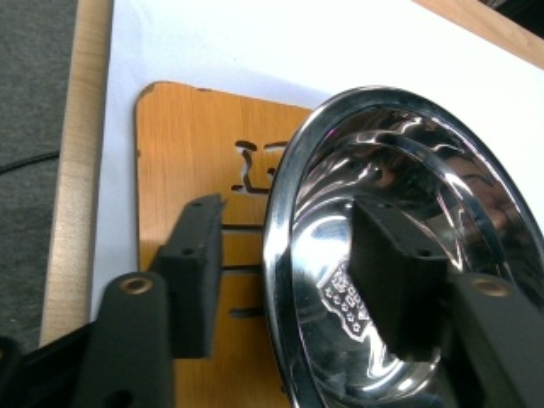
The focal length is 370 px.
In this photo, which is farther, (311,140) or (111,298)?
(311,140)

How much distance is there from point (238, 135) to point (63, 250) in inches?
3.11

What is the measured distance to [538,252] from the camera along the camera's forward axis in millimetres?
159

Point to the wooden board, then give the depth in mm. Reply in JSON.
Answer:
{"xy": [186, 153], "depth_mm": 137}

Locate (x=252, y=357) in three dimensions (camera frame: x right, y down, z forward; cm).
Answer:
(-0.7, 5.3, 12.8)

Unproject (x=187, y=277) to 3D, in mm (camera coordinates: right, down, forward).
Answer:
(-17, 15, 72)

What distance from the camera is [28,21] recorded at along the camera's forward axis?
78.7 centimetres

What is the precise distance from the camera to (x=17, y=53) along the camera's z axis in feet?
2.49

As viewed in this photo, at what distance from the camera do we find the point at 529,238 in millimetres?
162

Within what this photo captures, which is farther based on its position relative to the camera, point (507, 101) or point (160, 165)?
point (507, 101)

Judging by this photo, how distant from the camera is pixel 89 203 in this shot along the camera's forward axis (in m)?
0.13

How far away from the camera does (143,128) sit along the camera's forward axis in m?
0.13

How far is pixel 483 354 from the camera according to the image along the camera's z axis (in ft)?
0.20

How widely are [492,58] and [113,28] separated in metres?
0.30

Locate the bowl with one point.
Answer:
[407, 211]

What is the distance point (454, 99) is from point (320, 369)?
0.22 meters

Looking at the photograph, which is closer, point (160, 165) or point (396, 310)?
point (396, 310)

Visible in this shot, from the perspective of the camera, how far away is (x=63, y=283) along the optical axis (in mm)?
124

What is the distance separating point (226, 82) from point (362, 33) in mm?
113
